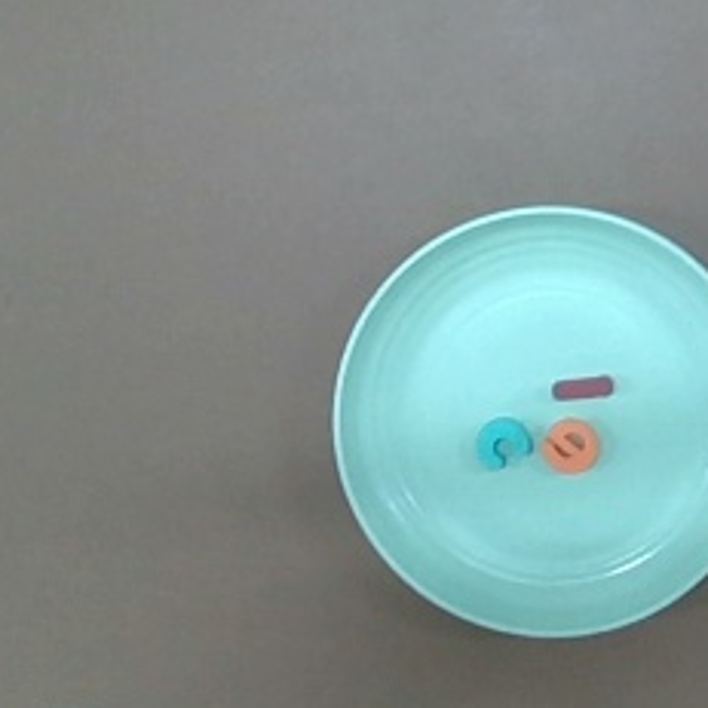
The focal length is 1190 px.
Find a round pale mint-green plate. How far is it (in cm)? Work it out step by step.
Pixel: (513, 304)
Edges: (553, 209), (553, 635)
Apparent span = 635 - 209 = 426 px
Actual span ≈ 19.6 cm
Depth = focal length × actual span / apparent span = 1190 × 19.6 / 426 = 54.8 cm
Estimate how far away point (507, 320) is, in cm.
55.2
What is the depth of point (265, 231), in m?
0.56
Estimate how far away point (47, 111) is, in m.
0.56
